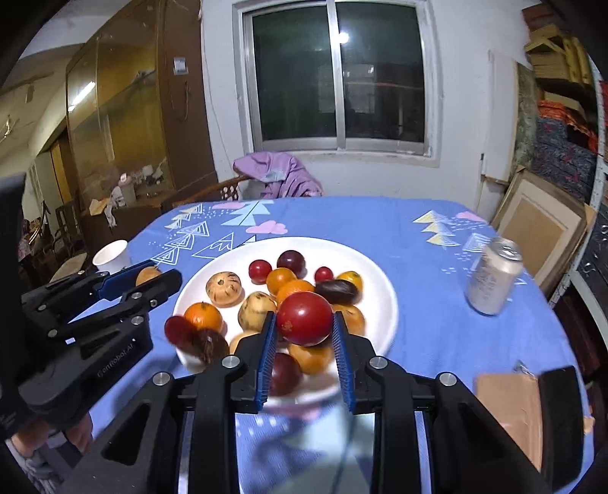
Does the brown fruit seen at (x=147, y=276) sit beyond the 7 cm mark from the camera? Yes
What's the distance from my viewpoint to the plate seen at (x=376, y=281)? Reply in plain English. In this image, the depth of the plate seen at (x=376, y=281) is roughly 27.8 cm.
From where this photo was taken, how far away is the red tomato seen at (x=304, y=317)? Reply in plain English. Along the camera's viewing axis, the red tomato seen at (x=304, y=317) is 11.0 cm out.
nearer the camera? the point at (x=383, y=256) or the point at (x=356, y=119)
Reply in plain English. Checking the point at (x=383, y=256) against the point at (x=356, y=119), the one with less depth is the point at (x=383, y=256).
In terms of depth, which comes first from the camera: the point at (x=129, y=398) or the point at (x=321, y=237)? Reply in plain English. Between the point at (x=129, y=398) and the point at (x=321, y=237), the one closer to the camera is the point at (x=129, y=398).
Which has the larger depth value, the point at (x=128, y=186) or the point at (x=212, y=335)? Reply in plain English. Of the two, the point at (x=128, y=186) and the point at (x=212, y=335), the farther is the point at (x=128, y=186).
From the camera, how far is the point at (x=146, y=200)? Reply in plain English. Seen from the camera, the point at (x=146, y=200) lies at a depth of 101.9 cm.
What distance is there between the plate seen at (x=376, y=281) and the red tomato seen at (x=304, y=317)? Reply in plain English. From the plate seen at (x=376, y=281) to the red tomato seen at (x=304, y=317) it is 19.0 cm.
